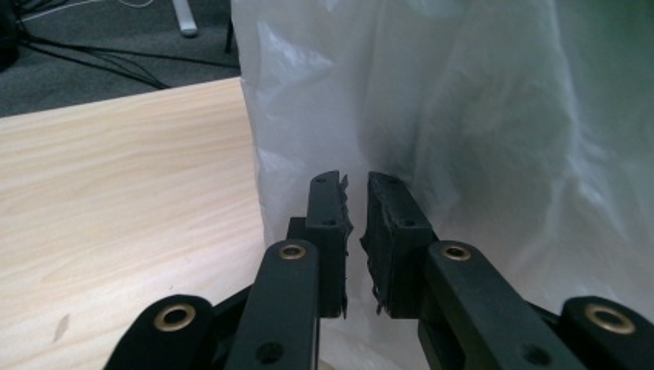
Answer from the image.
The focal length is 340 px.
### Can you see whether point (82, 107) or point (33, 63) is farther from the camera? Tell me briefly.
Point (33, 63) is more distant.

### Checking: how far is point (33, 63) from point (196, 37) (m)? Tell me briefly.
Approximately 0.624m.

### Distance between point (212, 282) and point (175, 45) please
In m, please. Tell me briefly.
Straight line: 1.527m.

### Which has the lower depth value, point (175, 45) or point (307, 261)? Tell me briefly.
Pretty sure it's point (307, 261).

### Taking 0.19m as the threshold, is point (212, 282) beyond it from the camera? (yes/no)
yes

### Depth reading at point (196, 37) (m)? Tell me briefly.
The camera is 1.529m from point (196, 37).

### Please determine how far apart point (82, 107) and point (418, 290) are. In m, please. Tell me briefly.
0.378m or so.

